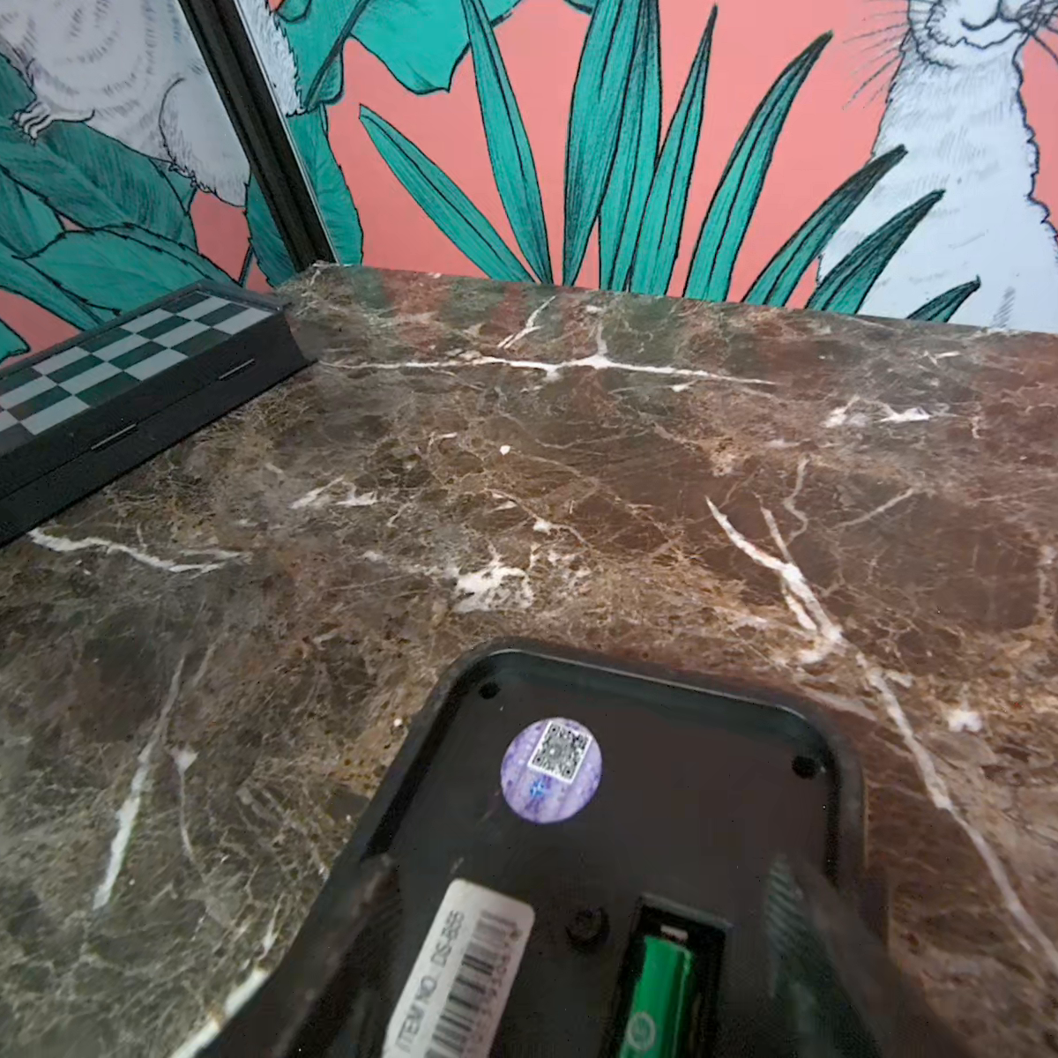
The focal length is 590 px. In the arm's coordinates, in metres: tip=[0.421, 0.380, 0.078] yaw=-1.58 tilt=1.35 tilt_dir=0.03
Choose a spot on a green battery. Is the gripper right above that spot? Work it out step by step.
Green battery: at (671, 1001)
Going straight down, the gripper lands at: (601, 935)
Error right in the picture: about 0.012 m
Error up in the picture: about -0.010 m
Picture right, in the arm's axes = (cos(yaw), sin(yaw)) = (cos(-1.58), sin(-1.58)) = (-0.009, -1.000)
Picture up, in the arm's axes = (-sin(yaw), cos(yaw)) = (1.000, -0.009)
Move = error right * picture right + error up * picture up = 0.012 * (-0.009, -1.000) + (-0.010) * (1.000, -0.009) = (-0.010, -0.012) m
Goal = tip + move = (0.421, 0.380) + (-0.010, -0.012) = (0.411, 0.368) m
Length of the move = sqrt((-0.010)^2 + (-0.012)^2) = 0.016 m
Lined up (within 0.02 m)? 0.016 < 0.02, so yes
